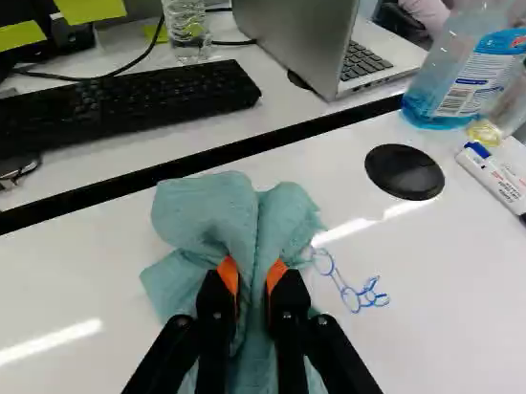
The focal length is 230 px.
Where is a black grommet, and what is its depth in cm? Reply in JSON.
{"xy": [404, 171], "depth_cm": 27.0}
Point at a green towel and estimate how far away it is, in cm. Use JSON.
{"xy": [249, 217], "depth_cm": 14.3}
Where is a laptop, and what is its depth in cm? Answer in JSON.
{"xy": [306, 35], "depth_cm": 30.4}
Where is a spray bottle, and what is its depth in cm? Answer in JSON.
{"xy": [469, 67], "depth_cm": 23.8}
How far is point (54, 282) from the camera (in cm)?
20.7
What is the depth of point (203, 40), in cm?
36.5
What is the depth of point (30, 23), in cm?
26.4
